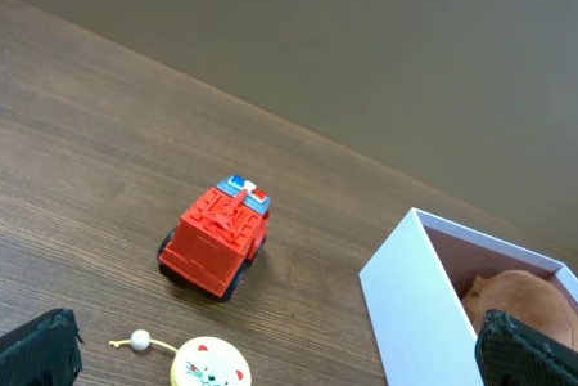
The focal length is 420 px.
1. Which way does the brown plush toy at [514, 292] slide in the picture if it's pulled toward the red toy truck, right or left?
left
2. Annotating this image, I draw a line starting at the red toy truck and ending at the gripper. Does it head right or left?
right
3. Swinging the camera right or left: which one points it more away from the brown plush toy at [514, 292]?
left
